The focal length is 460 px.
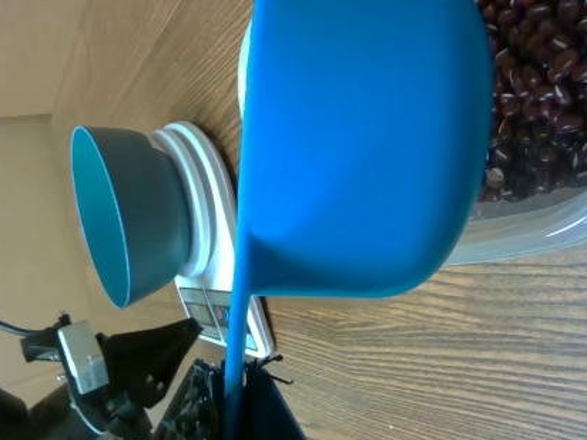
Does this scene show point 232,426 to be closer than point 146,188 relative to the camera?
Yes

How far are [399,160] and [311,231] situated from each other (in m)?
0.019

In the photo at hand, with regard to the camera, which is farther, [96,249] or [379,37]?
[96,249]

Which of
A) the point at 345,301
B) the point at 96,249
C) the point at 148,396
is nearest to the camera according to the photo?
the point at 345,301

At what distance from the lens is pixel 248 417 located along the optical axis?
7.1 centimetres

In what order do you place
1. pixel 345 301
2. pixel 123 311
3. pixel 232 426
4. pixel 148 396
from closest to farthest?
1. pixel 232 426
2. pixel 345 301
3. pixel 148 396
4. pixel 123 311

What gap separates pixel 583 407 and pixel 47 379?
1.157 m

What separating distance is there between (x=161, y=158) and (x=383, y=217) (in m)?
0.319

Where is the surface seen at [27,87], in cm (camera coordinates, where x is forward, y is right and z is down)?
(81.3, -49.9, -25.0)

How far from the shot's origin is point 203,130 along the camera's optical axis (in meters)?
0.413

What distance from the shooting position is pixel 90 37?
0.642 metres

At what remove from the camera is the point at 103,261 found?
0.454m

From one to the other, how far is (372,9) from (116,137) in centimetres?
32.2

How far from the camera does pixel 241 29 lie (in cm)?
33.5

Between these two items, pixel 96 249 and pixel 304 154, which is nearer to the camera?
pixel 304 154

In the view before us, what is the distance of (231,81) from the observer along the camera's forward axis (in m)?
0.360

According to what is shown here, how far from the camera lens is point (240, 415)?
2.89 inches

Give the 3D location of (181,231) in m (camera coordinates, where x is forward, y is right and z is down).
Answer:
(0.372, -0.092, 0.009)

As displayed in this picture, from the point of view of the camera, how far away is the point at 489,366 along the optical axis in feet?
0.761

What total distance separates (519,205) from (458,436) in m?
0.154

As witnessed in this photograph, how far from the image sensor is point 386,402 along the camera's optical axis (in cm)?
29.6

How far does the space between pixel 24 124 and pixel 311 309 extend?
0.970m

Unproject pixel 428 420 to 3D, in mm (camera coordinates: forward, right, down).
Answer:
(272, 76, 114)
